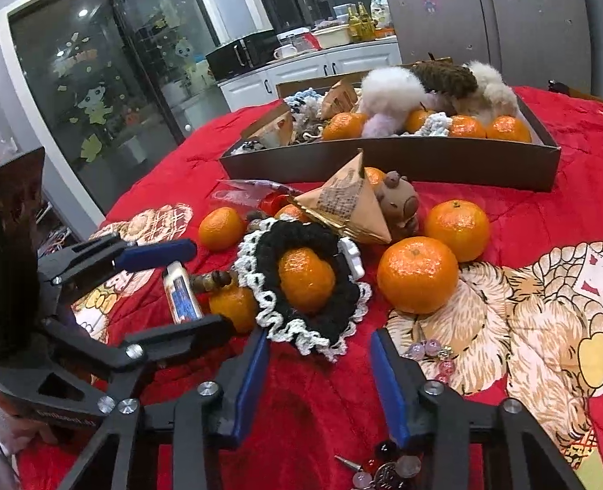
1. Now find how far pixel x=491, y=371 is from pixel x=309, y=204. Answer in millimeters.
122
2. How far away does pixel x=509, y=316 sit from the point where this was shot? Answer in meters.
0.107
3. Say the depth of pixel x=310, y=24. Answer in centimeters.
158.7
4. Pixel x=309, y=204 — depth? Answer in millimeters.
145
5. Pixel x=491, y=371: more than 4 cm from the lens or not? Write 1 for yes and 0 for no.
1
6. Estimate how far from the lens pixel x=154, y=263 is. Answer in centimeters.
17.5
